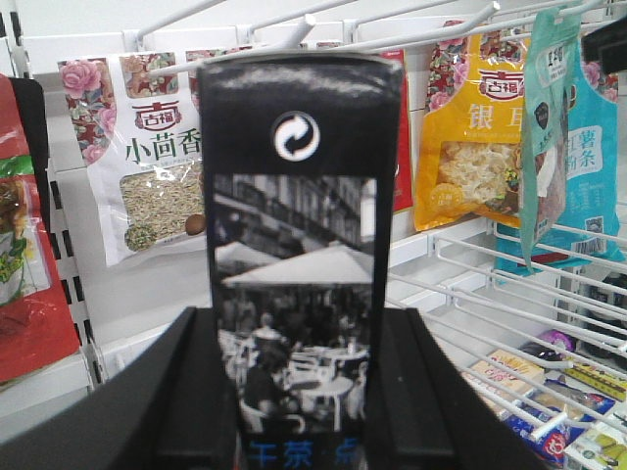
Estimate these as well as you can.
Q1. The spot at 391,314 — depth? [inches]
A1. Looks like 4.2 in.

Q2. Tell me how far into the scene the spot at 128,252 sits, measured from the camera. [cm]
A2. About 43.0 cm from the camera.

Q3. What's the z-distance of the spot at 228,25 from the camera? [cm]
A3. The depth is 49.8 cm.

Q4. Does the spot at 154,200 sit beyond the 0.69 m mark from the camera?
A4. nope

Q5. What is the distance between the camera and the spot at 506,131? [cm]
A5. It's 66.5 cm away.

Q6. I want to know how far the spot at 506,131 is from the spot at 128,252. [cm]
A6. It's about 51.5 cm.

